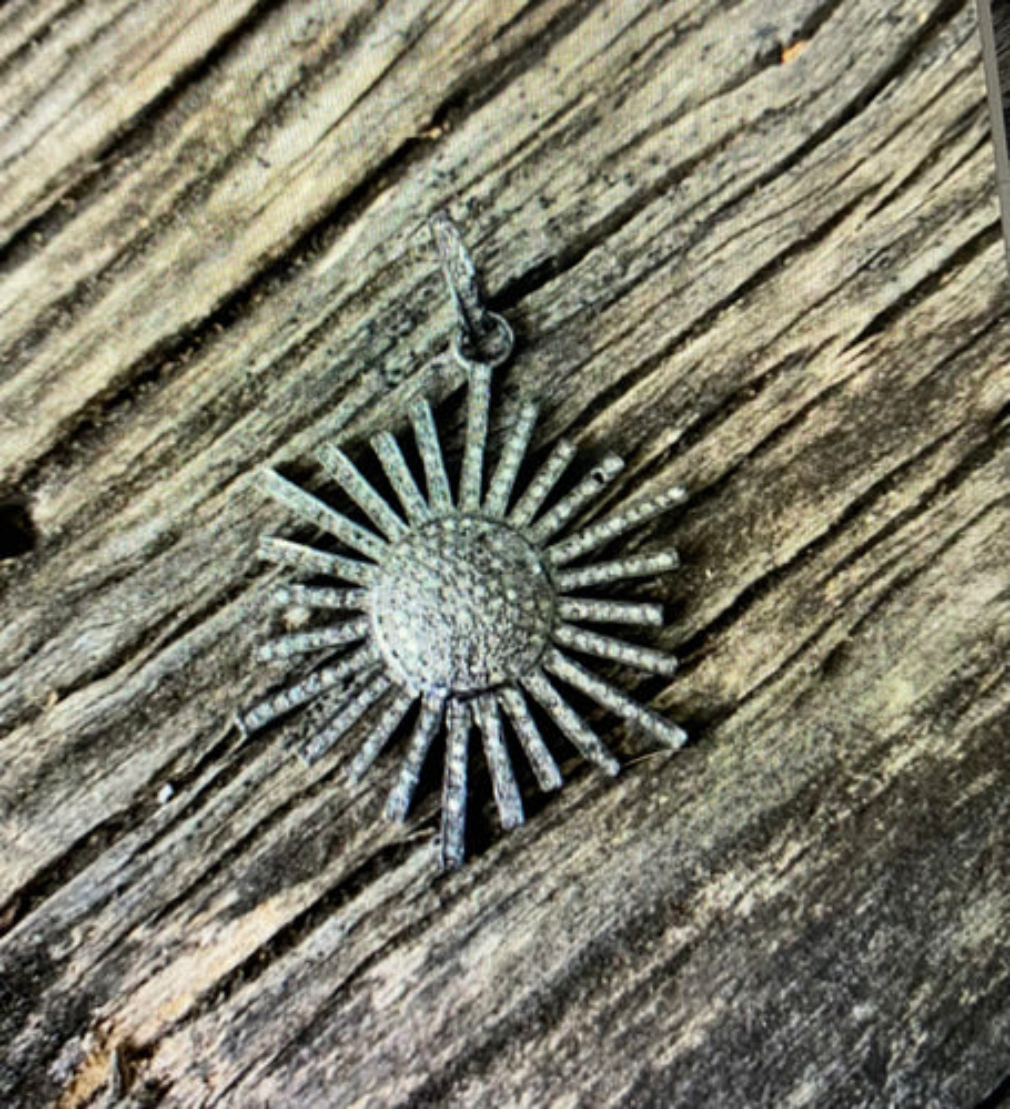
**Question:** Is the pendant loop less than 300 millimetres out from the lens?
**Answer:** Yes.

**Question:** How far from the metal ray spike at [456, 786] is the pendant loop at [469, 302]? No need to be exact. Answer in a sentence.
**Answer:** It's about 35 millimetres.

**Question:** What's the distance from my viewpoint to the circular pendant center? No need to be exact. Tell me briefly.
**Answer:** 103 millimetres, roughly.

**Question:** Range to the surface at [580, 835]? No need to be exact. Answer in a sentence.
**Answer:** The depth is 107 millimetres.

